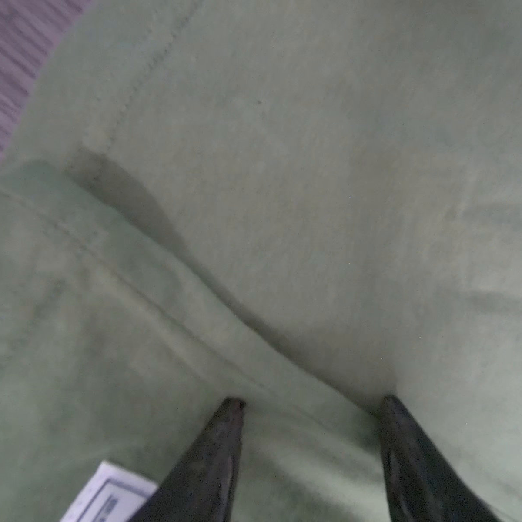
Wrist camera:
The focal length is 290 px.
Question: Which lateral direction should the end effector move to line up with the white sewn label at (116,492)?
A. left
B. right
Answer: A

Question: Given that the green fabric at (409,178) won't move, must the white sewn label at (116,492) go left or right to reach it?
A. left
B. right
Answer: B

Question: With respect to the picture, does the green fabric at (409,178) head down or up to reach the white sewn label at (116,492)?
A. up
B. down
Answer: B

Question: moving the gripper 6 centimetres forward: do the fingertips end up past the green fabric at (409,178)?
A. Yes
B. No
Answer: A

